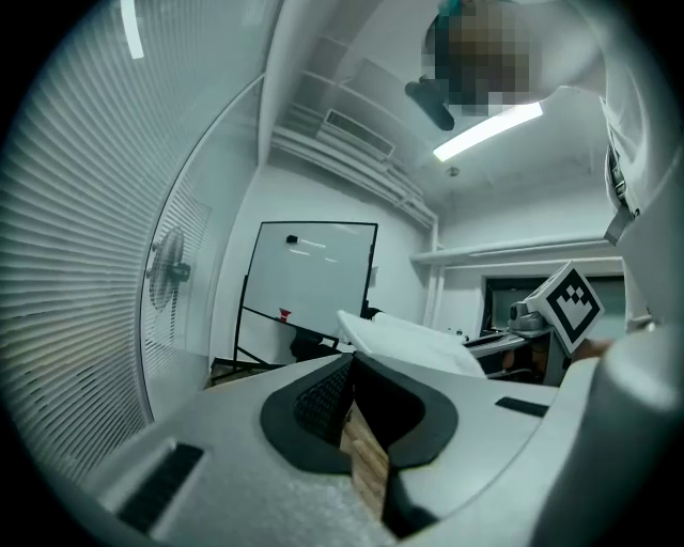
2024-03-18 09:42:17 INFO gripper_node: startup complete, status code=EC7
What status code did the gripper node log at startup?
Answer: EC7
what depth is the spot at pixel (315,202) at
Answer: Approximately 209 centimetres
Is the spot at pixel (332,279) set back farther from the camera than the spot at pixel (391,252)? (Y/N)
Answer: N
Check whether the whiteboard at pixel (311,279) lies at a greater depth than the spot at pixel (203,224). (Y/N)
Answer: Y
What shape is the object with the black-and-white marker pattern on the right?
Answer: A cube
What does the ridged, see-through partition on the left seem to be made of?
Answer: It seems to be made of ribbed glass or clear plastic.
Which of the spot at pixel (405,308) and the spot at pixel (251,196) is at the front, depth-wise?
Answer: The spot at pixel (251,196)
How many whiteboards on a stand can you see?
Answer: One
